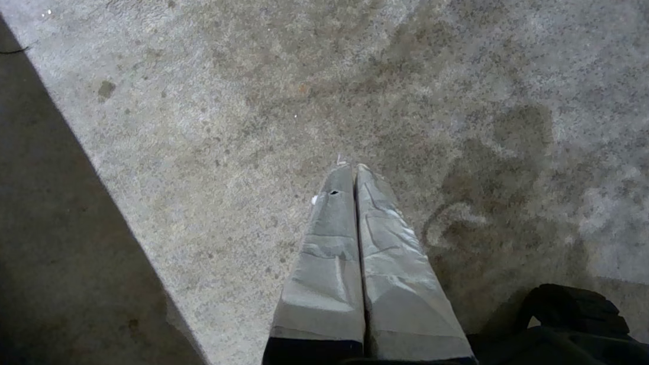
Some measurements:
Query: Tell me the distance from the camera to the spot at pixel (52, 342). Reply in plain English.
Result: 54.3 centimetres.
Query: How far back from the lens is the spot at pixel (32, 136)? Reply in plain English.
Result: Estimated at 50.5 centimetres.
Query: I'd like the distance from the camera to the spot at pixel (630, 7). Reply in plain English.
Result: About 49.7 centimetres from the camera.
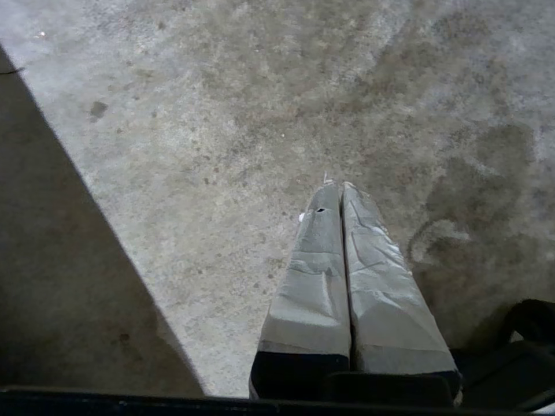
Query: Tell me the distance from the camera to the spot at pixel (195, 32). Reply in plain English.
Result: 49.7 centimetres.
Query: How far back from the lens is the spot at pixel (76, 96)? Reply in plain English.
Result: Estimated at 52.1 centimetres.
Query: I'd like the distance from the camera to the spot at pixel (59, 99). Reply in plain English.
Result: About 52.3 centimetres from the camera.
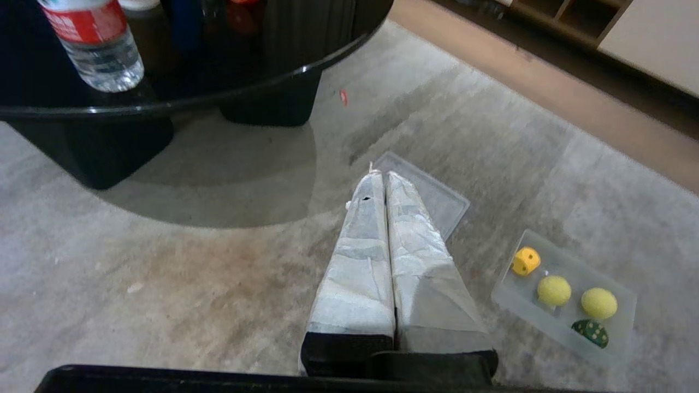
Query: Tell me the distance from the camera to the spot at pixel (296, 101). Reply in plain English.
Result: 95.2 centimetres.
Query: How far back from the lens is the spot at pixel (48, 246)? Reply in plain English.
Result: Estimated at 73.9 centimetres.
Query: I'd like the distance from the camera to the spot at pixel (669, 55). Reply in plain English.
Result: About 124.8 centimetres from the camera.
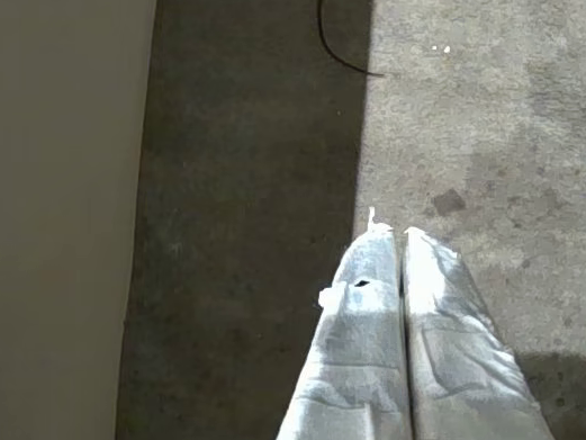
Query: Tell me the distance from the camera to the spot at pixel (212, 341). Reply in plain English.
Result: 55.9 centimetres.
Query: How far back from the lens is the spot at pixel (158, 299)? Reply in plain English.
Result: Estimated at 56.2 centimetres.
Query: I'd like the distance from the camera to the spot at pixel (323, 54). Reply in plain English.
Result: About 56.4 centimetres from the camera.
